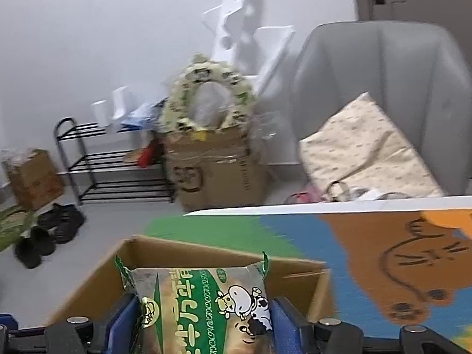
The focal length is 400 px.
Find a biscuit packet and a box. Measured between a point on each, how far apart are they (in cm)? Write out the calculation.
Biscuit packet: pixel (205, 330), depth: about 12.8 cm
Box: pixel (217, 170), depth: about 178.7 cm
Offset across the image: about 21.9 cm
Depth offset = 178.7 - 12.8 = 165.9 cm
Straight-line distance = sqrt(offset across the image^2 + depth offset^2) = sqrt(21.9^2 + 165.9^2) = 167.3 cm
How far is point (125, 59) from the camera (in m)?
1.975
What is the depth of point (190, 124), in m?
1.708
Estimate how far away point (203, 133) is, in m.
1.706
